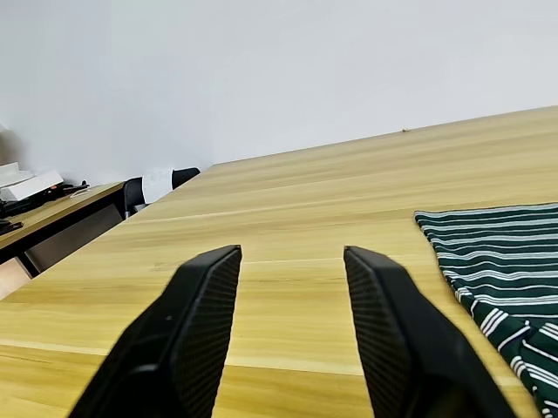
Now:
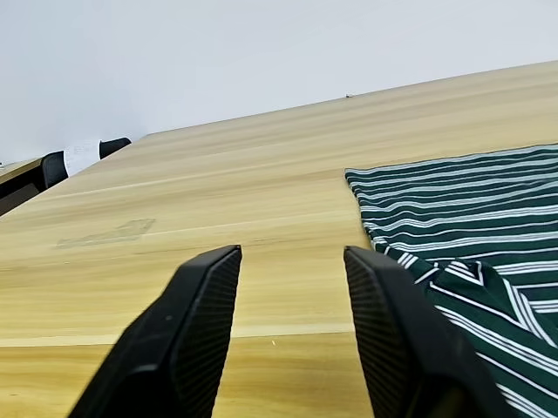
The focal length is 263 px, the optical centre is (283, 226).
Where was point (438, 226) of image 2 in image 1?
[522, 280]
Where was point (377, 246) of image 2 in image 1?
[463, 297]
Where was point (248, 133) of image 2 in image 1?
[308, 167]
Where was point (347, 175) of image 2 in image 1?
[417, 218]
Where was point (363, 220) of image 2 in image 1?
[441, 268]
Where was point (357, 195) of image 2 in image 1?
[430, 240]
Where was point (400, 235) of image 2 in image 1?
[484, 287]
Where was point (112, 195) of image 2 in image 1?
[192, 223]
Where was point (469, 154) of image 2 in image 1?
[548, 202]
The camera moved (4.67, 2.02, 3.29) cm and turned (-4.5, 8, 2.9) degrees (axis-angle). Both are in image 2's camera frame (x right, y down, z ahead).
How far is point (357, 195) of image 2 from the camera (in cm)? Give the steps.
In image 1: (430, 240)
Lens distortion: small
Corrected for the turn = (430, 240) rotated by (4.5, -8, -2.9) degrees = (385, 213)
Shift in x = 385 - 357 = 28 px
Pixels from centre = 385 - 283 = 102 px
Depth = (focal length * move right - pixels from centre * move ahead) / shift = (263 * 4.67 - 102 * 3.29) / 28 = (1228.21 - 335.58) / 28 = 892.63 / 28 = 31.9 cm
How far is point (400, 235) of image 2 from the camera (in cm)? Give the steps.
In image 1: (484, 287)
Lens distortion: small
Corrected for the turn = (484, 287) rotated by (4.5, -8, -2.9) degrees = (431, 253)
Shift in x = 431 - 400 = 31 px
Pixels from centre = 431 - 283 = 148 px
Depth = (focal length * move right - pixels from centre * move ahead) / shift = (263 * 4.67 - 148 * 3.29) / 31 = (1228.21 - 486.92) / 31 = 741.29 / 31 = 23.9 cm
